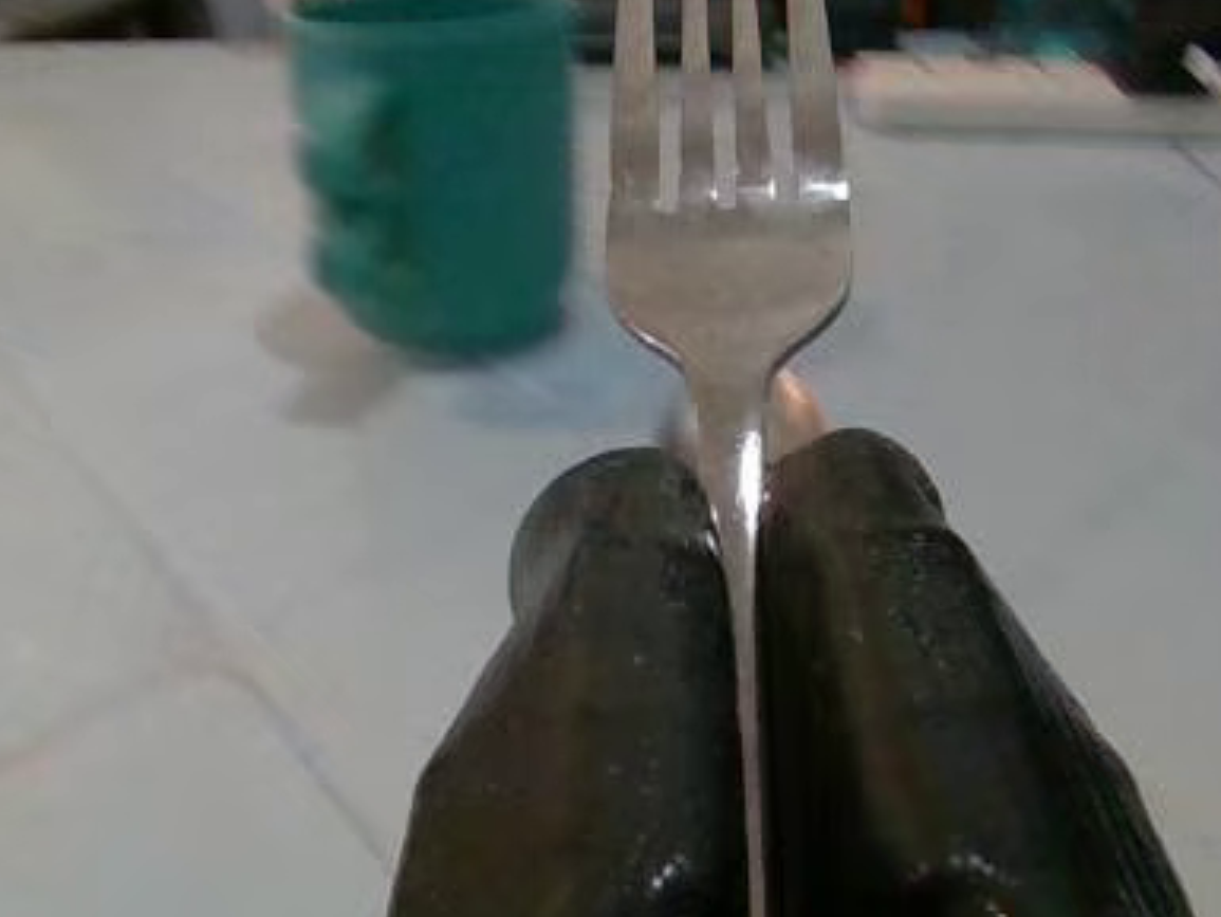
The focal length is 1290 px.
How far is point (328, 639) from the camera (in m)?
0.256
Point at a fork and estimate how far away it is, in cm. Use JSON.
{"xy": [727, 274], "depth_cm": 12.1}
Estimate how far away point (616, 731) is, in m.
0.062
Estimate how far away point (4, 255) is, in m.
0.458
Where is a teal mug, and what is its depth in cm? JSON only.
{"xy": [429, 84], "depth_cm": 31.7}
